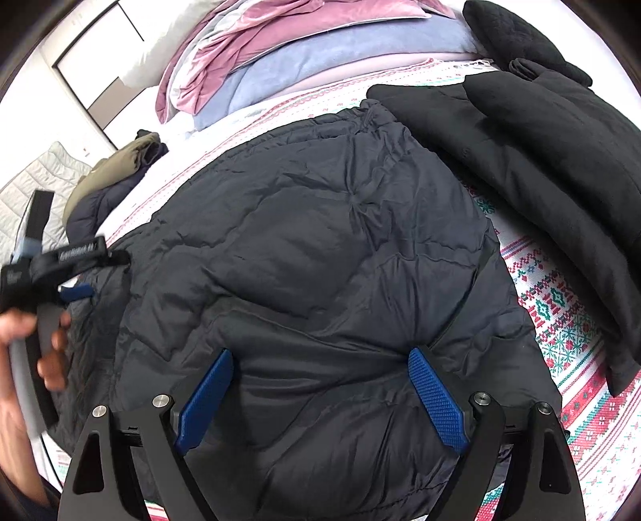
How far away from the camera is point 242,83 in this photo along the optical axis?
0.44 m

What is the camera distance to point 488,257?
114 millimetres

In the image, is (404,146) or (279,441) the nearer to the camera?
(279,441)

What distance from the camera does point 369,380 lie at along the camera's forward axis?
0.348 ft

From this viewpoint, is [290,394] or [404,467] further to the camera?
[290,394]

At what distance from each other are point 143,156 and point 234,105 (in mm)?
438

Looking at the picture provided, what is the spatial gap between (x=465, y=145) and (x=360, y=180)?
89 mm

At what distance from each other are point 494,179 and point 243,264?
16.5 cm

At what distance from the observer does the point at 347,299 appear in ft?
0.38

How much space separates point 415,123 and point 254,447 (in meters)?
0.26

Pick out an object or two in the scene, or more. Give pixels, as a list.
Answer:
- black fleece garment [541,160]

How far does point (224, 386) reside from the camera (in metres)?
0.09

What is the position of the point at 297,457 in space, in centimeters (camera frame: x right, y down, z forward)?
(-0.9, 7.6, 8.4)

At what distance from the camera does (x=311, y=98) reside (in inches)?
16.36

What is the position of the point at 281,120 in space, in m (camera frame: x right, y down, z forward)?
(-0.072, -0.300, 0.400)

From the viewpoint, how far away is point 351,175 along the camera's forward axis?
15.1 centimetres

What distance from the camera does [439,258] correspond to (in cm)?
11.7

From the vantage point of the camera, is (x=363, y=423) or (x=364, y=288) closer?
(x=363, y=423)
